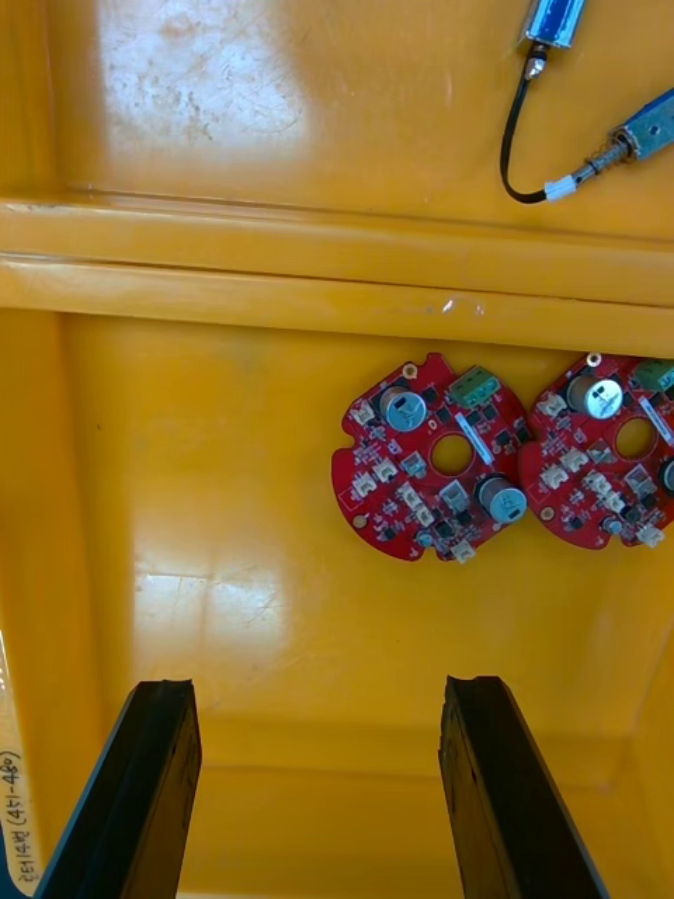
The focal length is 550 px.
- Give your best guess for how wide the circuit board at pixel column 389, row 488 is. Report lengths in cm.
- About 8.1 cm
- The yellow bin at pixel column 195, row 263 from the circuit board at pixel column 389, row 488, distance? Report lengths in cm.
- About 12.8 cm
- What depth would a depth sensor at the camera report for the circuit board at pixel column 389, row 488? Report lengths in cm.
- About 24.3 cm
